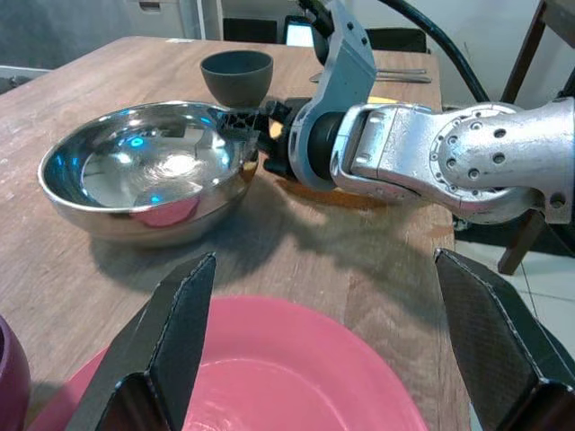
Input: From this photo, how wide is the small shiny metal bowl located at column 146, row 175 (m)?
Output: Just about 0.162 m.
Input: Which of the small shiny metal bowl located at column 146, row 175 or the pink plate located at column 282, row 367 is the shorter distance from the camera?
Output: Looks like the pink plate.
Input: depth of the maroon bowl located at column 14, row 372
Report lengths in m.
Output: Around 0.175 m.
